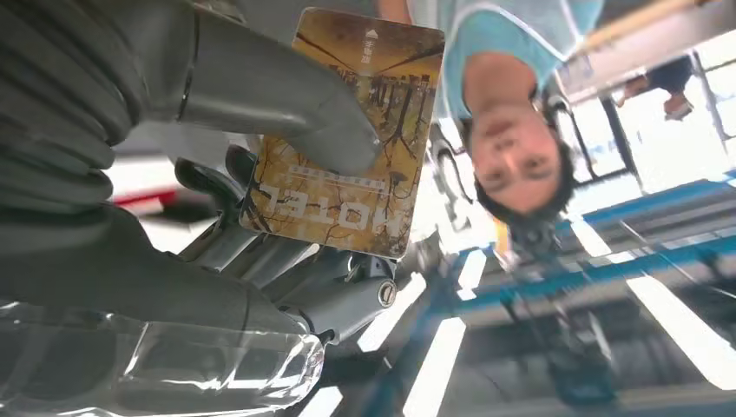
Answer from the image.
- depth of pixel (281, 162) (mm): 124
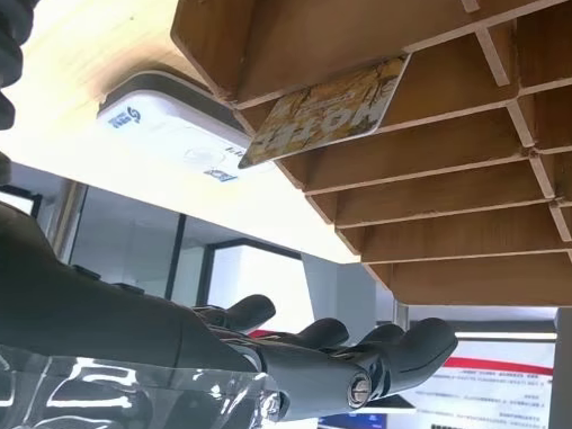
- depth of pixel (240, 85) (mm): 193
